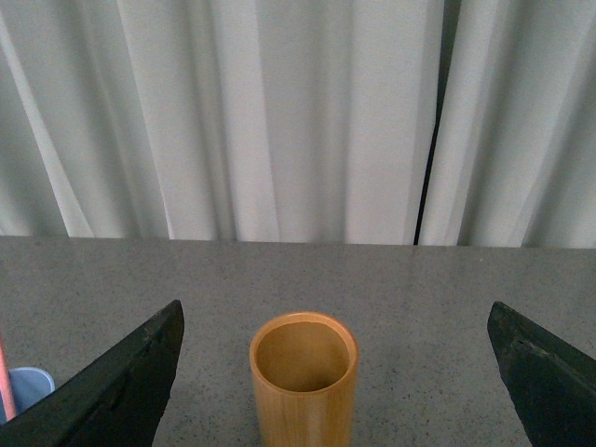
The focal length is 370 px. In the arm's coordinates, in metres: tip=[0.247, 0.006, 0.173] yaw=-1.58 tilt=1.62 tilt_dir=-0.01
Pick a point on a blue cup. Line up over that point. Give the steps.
Blue cup: at (27, 386)
Going straight down, the gripper lands: below the picture
Offset right in the picture ≈ -0.232 m
Offset up in the picture ≈ 0.128 m
Picture right, in the arm's axes = (cos(yaw), sin(yaw)) = (cos(-1.58), sin(-1.58)) = (-0.009, -1.000)
Picture up, in the arm's axes = (-sin(yaw), cos(yaw)) = (1.000, -0.009)
Move = offset right · picture right + offset up · picture up = -0.232 · (-0.009, -1.000) + 0.128 · (1.000, -0.009) = (0.130, 0.231) m
New position = tip + move = (0.247, 0.006) + (0.130, 0.231) = (0.377, 0.237) m
Length of the move = √(0.130² + 0.231²) = 0.265 m
Lined up before moving (within 0.02 m)? 0.265 ≥ 0.02, so no
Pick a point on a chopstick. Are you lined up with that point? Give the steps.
Chopstick: at (5, 377)
Going straight down, the gripper lands: below the picture
Offset right in the picture ≈ -0.235 m
Offset up in the picture ≈ 0.118 m
Picture right, in the arm's axes = (cos(yaw), sin(yaw)) = (cos(-1.58), sin(-1.58)) = (-0.009, -1.000)
Picture up, in the arm's axes = (-sin(yaw), cos(yaw)) = (1.000, -0.009)
Move = offset right · picture right + offset up · picture up = -0.235 · (-0.009, -1.000) + 0.118 · (1.000, -0.009) = (0.120, 0.234) m
New position = tip + move = (0.247, 0.006) + (0.120, 0.234) = (0.367, 0.240) m
Length of the move = √(0.120² + 0.234²) = 0.263 m
Lined up (within 0.02 m)? 0.263 ≥ 0.02, so no
